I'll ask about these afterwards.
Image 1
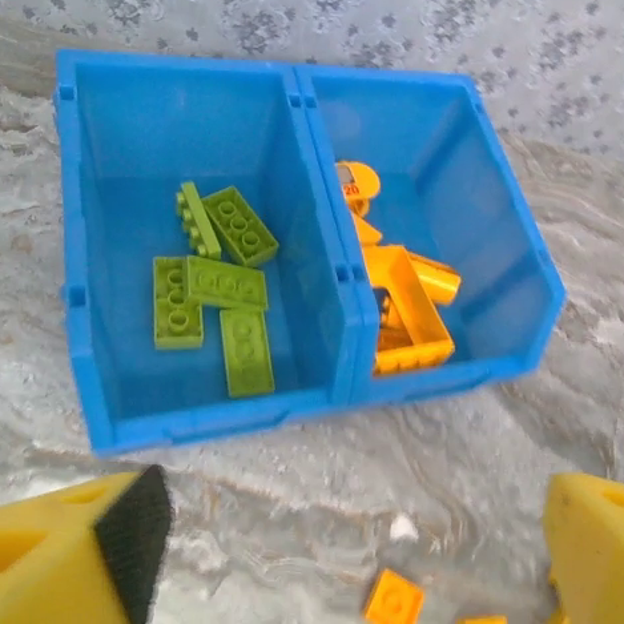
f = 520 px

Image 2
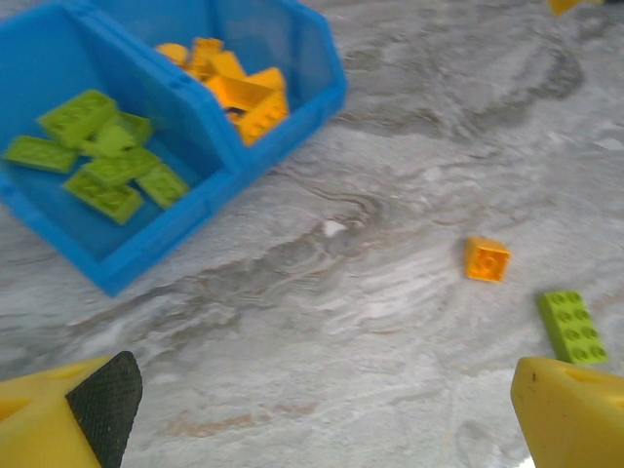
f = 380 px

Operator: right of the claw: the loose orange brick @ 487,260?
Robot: Yep
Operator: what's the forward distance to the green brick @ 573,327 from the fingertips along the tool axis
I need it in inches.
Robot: 7.7
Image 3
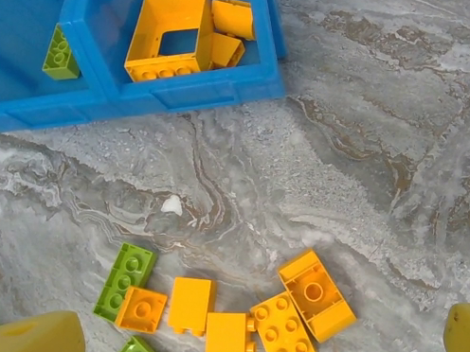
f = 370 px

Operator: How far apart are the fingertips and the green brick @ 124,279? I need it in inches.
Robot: 10.0
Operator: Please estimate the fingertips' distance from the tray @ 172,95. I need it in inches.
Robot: 10.4
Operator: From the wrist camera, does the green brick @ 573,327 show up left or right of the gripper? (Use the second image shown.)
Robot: right
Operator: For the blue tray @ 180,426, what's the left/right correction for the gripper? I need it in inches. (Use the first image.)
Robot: 3.9 to the left
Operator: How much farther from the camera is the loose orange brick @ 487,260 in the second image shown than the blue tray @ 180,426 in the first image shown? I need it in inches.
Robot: 2.4
